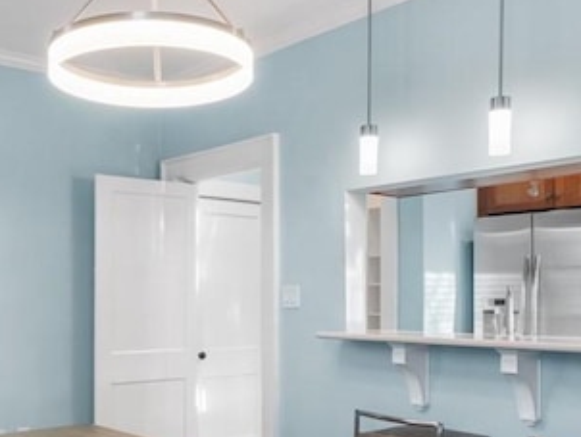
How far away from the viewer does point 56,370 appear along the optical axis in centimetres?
393

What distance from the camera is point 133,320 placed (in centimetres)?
402

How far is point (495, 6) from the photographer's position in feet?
10.1

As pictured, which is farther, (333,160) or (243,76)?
(333,160)

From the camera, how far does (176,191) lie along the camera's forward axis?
432 cm

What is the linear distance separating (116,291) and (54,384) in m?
0.67

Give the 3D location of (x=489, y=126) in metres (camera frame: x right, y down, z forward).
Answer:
(0.70, -0.32, 2.75)

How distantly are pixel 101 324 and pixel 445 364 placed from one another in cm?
189

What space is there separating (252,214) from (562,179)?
200 centimetres

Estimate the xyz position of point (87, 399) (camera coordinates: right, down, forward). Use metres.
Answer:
(-1.23, 1.09, 4.06)

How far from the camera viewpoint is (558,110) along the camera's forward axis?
2849 millimetres

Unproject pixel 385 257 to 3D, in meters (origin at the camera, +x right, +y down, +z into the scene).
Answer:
(0.58, 0.25, 4.57)

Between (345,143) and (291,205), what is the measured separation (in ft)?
1.46

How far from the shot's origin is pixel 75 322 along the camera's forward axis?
13.3ft

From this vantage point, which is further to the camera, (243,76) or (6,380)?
(6,380)

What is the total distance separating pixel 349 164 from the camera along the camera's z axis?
3.49 metres

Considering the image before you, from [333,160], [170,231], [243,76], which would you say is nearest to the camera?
[243,76]

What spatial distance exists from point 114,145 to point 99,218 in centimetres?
66

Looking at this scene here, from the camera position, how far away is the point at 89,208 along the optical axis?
4229mm

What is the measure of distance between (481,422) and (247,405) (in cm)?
239

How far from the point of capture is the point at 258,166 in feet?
12.9

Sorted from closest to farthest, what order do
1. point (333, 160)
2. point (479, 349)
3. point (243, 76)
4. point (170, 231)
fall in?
1. point (243, 76)
2. point (479, 349)
3. point (333, 160)
4. point (170, 231)

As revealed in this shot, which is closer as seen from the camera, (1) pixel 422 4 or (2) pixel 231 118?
(1) pixel 422 4
